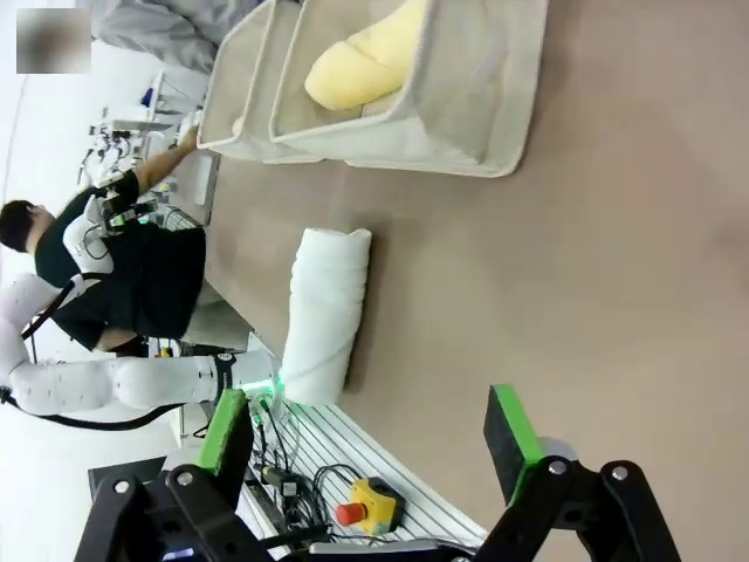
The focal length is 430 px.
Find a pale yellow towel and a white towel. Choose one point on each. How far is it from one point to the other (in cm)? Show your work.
Pale yellow towel: pixel (364, 57), depth ≈ 40.4 cm
White towel: pixel (327, 312), depth ≈ 47.0 cm
Difference across the image ≈ 27.3 cm
Depth difference = 47.0 - 40.4 = 6.6 cm
Total distance = √(difference across the image² + depth difference²) = √(27.3² + 6.6²) = 28.1 cm
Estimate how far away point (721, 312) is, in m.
0.21
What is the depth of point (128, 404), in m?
0.77
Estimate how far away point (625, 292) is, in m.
0.27
